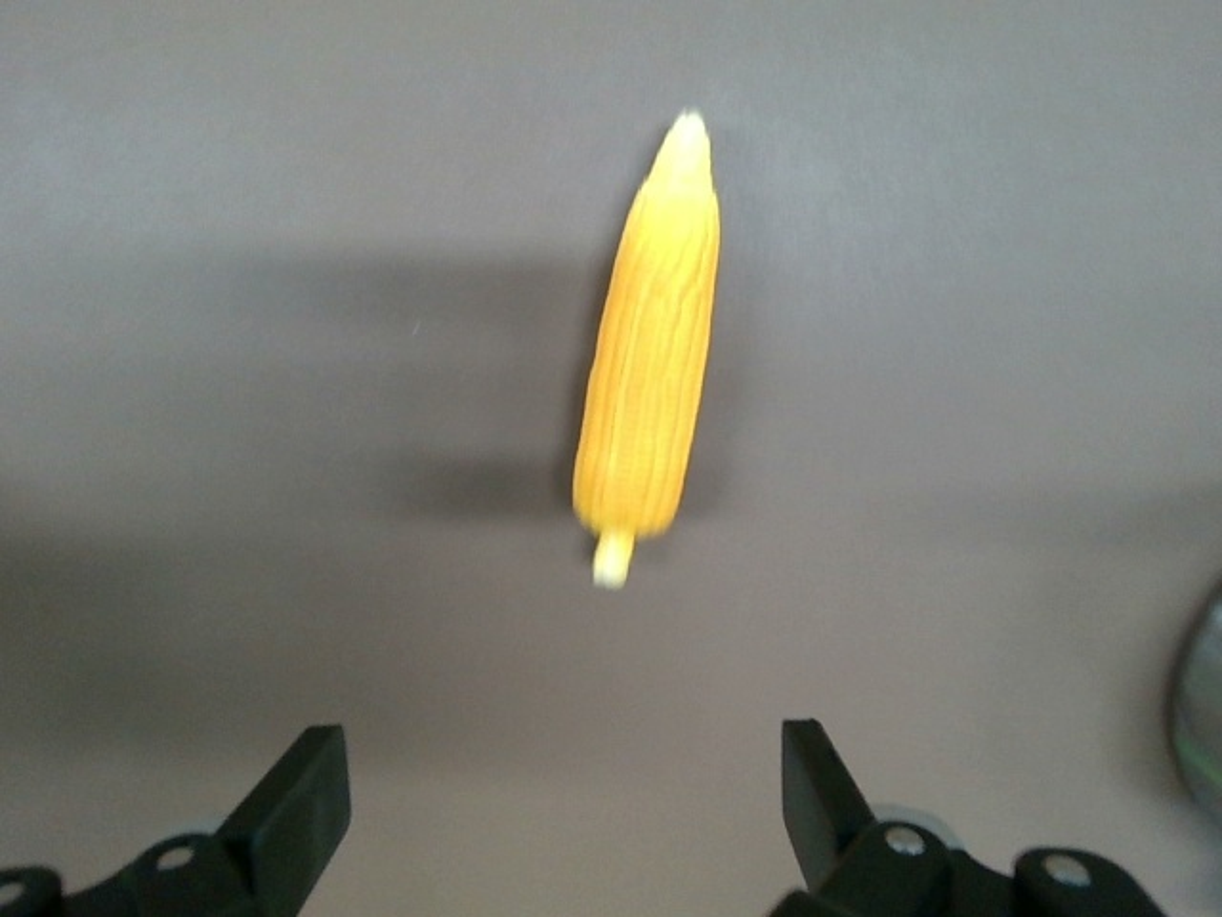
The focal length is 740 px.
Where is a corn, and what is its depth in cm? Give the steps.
Pixel: (646, 373)
Edges: (610, 588), (692, 111)
Apparent span = √((692 − 610)² + (588 − 111)²) = 484 px
True span ≈ 21.5 cm
Distance from the camera = focal length × true span / apparent span = 740 × 21.5 / 484 = 32.9 cm
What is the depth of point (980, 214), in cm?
32.8
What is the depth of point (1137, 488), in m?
0.360
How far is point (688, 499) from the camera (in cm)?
37.3
